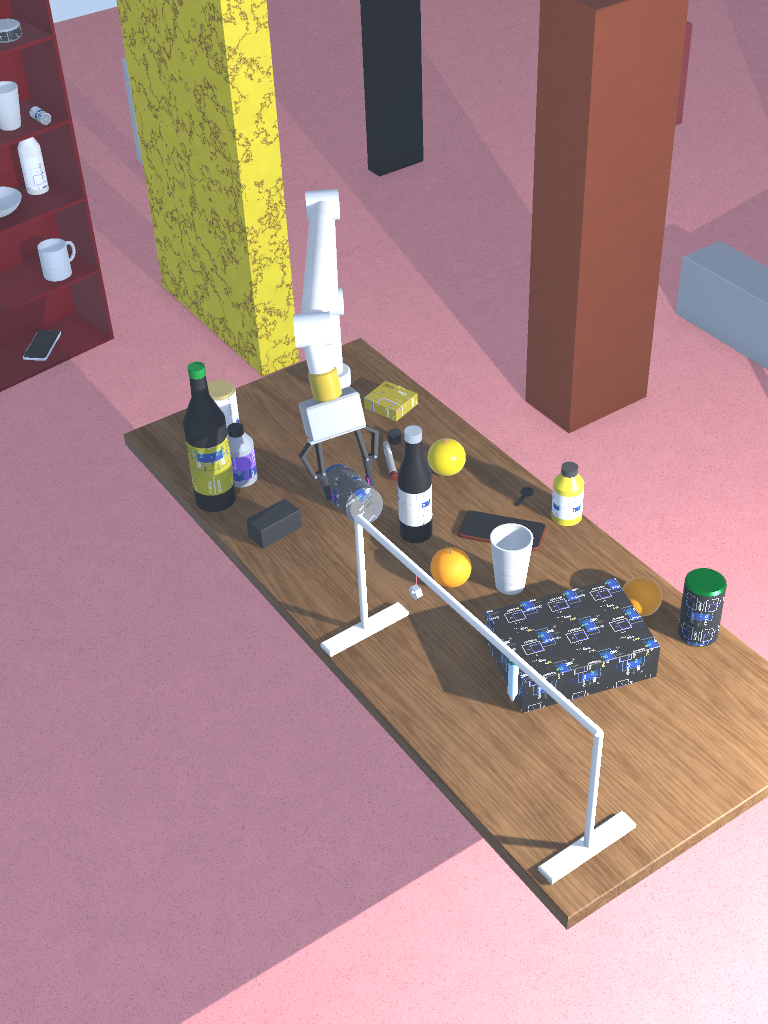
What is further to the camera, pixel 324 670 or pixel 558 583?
pixel 324 670

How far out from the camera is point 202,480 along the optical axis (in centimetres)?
253.3

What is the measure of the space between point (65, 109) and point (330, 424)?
1.954m

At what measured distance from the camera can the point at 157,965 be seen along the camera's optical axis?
2.638 metres

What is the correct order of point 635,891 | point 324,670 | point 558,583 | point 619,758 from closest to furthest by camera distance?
1. point 619,758
2. point 558,583
3. point 635,891
4. point 324,670

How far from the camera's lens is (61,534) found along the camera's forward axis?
3603 millimetres

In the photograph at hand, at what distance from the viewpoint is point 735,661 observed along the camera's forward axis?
224.7 centimetres

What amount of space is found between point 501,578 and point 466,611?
15.01 inches

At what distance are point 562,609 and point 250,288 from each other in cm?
197.1

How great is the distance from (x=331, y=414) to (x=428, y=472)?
21.9 cm

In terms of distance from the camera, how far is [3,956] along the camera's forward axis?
2.665 m

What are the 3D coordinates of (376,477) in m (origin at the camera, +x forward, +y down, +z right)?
(2.640, -0.066, -0.014)

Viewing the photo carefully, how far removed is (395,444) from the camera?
2715 millimetres

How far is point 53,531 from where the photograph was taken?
11.855 feet

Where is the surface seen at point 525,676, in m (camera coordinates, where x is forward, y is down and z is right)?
(2.144, 0.254, 0.219)

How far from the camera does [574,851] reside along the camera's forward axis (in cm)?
196.5

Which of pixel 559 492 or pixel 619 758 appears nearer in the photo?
pixel 619 758

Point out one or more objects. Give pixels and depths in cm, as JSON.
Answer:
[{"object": "can", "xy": [701, 607], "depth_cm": 221.3}, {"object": "jar", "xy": [353, 493], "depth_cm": 231.1}]
